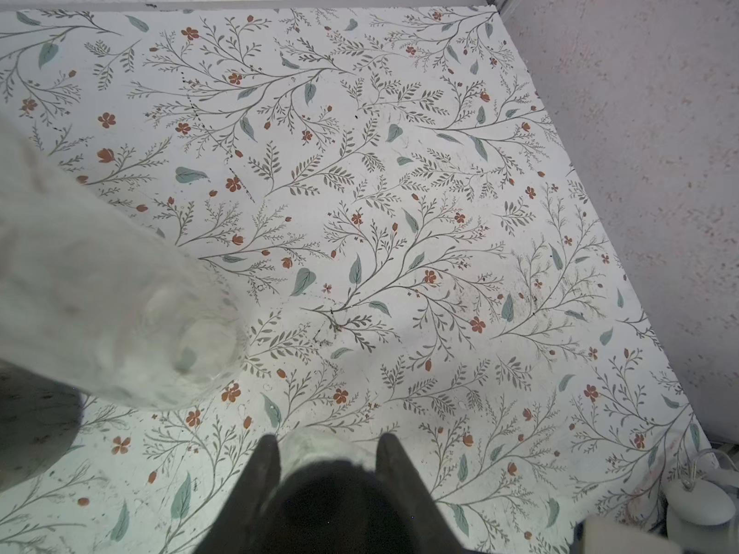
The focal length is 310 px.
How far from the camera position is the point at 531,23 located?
1.785ft

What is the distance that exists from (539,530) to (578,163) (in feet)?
1.62

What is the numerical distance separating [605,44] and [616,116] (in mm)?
95

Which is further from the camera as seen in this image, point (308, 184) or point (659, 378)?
point (659, 378)

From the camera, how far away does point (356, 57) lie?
16.29 inches

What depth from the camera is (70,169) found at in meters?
0.26

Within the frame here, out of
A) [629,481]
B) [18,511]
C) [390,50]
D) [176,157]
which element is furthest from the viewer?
[390,50]

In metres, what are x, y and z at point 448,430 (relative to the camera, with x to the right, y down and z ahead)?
(0.078, 0.147, 0.330)

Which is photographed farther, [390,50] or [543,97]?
[543,97]

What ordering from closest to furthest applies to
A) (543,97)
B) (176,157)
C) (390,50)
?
(176,157) < (390,50) < (543,97)

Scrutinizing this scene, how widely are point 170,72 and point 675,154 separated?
63.5 cm

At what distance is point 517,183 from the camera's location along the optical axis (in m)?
0.45

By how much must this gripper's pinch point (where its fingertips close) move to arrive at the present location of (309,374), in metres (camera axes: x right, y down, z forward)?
(-0.048, 0.039, 0.201)

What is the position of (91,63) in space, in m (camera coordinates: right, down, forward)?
(-0.297, -0.214, 0.293)

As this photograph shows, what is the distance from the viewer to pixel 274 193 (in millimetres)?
327

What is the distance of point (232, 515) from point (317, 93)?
1.351 feet

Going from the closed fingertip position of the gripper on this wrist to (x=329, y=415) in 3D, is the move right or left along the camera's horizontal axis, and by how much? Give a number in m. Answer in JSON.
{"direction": "left", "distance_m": 0.028}

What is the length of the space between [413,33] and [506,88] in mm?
160

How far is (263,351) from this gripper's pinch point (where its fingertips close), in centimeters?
21.2

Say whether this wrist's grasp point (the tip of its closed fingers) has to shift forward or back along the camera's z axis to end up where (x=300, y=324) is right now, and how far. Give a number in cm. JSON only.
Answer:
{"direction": "forward", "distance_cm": 20.9}

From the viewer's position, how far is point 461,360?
0.35m

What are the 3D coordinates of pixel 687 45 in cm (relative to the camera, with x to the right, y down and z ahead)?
(37.5, -25.8, 41.7)

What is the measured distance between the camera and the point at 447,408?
1.101ft

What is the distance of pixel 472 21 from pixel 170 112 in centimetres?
47.7

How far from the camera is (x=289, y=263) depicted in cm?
31.5

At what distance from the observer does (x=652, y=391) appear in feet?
1.43

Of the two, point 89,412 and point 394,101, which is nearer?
point 89,412
